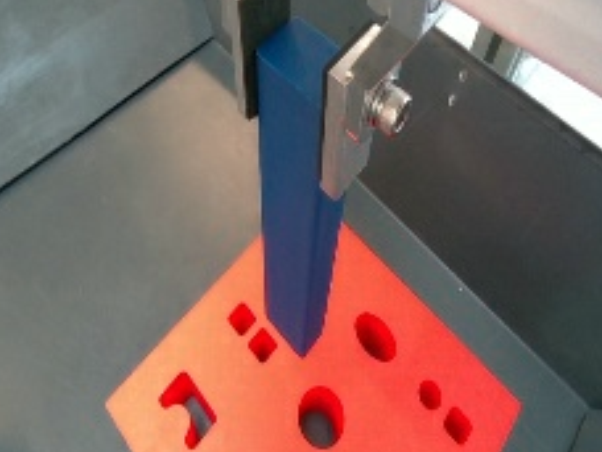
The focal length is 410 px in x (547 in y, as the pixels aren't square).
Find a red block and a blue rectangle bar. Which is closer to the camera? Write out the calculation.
Red block: at (220, 418), depth ≈ 30.7 cm
Blue rectangle bar: at (299, 226), depth ≈ 17.0 cm
Comparison: 17.0 < 30.7
Closer to the camera: blue rectangle bar
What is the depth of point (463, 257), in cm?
41.1
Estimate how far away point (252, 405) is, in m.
0.312
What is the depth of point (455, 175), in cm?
39.3
